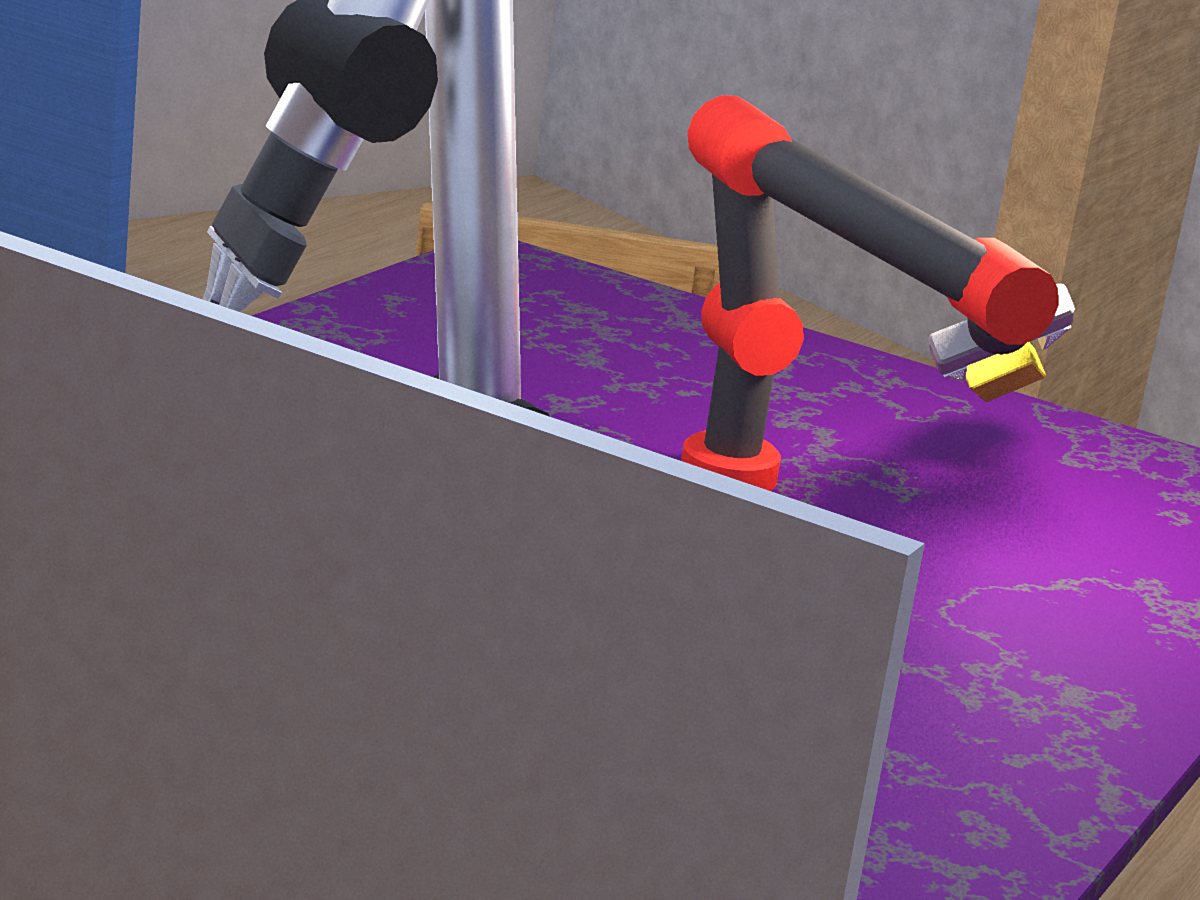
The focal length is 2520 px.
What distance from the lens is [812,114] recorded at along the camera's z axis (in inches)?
233.23

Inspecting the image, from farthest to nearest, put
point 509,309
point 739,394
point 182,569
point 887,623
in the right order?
point 739,394
point 509,309
point 182,569
point 887,623

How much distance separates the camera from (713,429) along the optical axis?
246.7 centimetres

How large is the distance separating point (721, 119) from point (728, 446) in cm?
32.8

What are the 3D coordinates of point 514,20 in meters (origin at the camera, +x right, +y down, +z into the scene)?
(-0.221, -1.108, 6.500)

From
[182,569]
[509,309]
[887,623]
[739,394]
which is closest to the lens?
[887,623]

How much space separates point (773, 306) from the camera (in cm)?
239.6

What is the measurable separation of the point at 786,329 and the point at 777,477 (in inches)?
6.48

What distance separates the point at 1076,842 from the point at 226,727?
73.5 cm

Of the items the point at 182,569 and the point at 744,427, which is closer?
the point at 182,569

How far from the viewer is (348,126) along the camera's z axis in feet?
6.133

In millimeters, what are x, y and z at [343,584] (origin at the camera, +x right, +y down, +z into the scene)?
(-145, 76, 1421)

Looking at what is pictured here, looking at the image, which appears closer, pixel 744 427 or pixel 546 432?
pixel 546 432

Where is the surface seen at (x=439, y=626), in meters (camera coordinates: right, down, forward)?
(-0.089, 0.098, 1.394)

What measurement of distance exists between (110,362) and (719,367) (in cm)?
106.1

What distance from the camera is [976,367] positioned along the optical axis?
2.543m

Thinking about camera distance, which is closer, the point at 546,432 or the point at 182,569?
the point at 546,432

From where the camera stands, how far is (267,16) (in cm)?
599.9

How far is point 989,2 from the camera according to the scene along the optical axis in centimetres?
546.7

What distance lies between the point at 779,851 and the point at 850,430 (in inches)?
54.56

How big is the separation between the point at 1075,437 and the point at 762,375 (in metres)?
0.474

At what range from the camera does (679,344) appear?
285.8cm

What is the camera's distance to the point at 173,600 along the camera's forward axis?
1.491m
